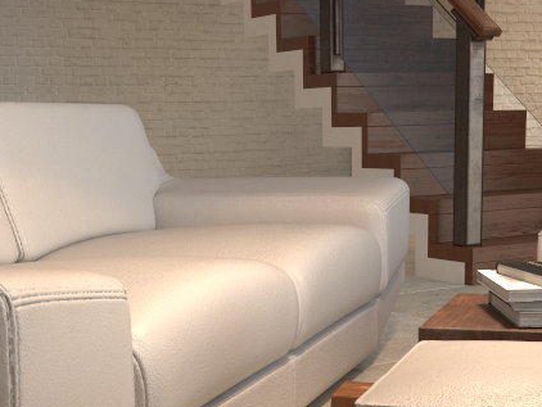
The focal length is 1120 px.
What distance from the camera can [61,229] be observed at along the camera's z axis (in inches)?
110

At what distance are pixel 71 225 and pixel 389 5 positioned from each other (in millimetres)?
2771

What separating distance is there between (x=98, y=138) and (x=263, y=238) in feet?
2.45

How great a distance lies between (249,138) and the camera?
10.5 metres

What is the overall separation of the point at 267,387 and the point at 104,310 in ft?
2.56

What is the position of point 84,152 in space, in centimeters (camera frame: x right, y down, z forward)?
(-50, -13, 305)

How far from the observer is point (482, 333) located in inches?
64.6

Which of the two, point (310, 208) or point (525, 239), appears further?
point (525, 239)

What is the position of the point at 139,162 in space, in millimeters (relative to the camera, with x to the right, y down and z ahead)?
(-385, -114, 3347)

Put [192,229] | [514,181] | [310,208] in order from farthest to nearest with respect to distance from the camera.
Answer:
[514,181] > [310,208] > [192,229]

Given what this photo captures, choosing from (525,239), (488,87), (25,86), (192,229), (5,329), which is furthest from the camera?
(25,86)

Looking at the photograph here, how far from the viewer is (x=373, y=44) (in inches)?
212

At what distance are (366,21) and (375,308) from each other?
2520 millimetres

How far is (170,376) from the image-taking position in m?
1.74

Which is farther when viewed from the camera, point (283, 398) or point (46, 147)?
point (46, 147)

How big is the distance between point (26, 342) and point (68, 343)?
105 mm

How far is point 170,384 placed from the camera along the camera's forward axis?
1.75m

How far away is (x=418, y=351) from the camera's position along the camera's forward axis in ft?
4.54

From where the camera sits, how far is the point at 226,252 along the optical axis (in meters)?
2.53

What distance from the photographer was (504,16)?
5.91 m

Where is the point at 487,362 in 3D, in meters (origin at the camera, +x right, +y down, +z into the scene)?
(0.24, 0.17, 1.22)

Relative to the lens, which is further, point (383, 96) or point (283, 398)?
point (383, 96)

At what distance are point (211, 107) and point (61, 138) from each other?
24.1ft
